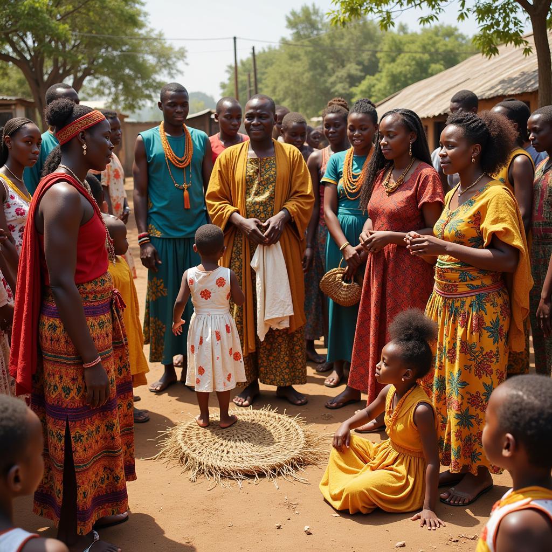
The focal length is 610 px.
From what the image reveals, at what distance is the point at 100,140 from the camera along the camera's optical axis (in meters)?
3.03

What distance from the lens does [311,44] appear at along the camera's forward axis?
7631 centimetres

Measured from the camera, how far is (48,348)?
9.82 feet

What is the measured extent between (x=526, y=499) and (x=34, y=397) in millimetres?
2366

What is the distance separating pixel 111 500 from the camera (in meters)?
3.28

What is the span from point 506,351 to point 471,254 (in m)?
0.67

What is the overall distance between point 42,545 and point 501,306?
2835 millimetres

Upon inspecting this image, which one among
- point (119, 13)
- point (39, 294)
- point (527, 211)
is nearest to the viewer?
point (39, 294)

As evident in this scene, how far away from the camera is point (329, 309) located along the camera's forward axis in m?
5.95

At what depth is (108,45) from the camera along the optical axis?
86.6ft

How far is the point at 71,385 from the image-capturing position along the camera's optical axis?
2.99 meters

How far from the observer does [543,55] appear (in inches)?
343

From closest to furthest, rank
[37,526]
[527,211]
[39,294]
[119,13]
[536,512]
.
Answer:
[536,512], [39,294], [37,526], [527,211], [119,13]

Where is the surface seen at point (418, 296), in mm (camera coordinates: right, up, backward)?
(1041, -152, -4500)

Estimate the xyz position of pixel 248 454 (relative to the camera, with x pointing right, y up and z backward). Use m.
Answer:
(-0.19, -1.24, -4.26)

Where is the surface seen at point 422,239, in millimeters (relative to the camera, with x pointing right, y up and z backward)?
(874, 220, -3668)

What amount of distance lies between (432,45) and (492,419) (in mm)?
64161

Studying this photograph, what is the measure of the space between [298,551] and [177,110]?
3929 millimetres

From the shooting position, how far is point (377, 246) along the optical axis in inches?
173

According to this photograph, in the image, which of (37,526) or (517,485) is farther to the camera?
(37,526)

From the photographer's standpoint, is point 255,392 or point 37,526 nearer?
point 37,526

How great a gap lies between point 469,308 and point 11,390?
115 inches
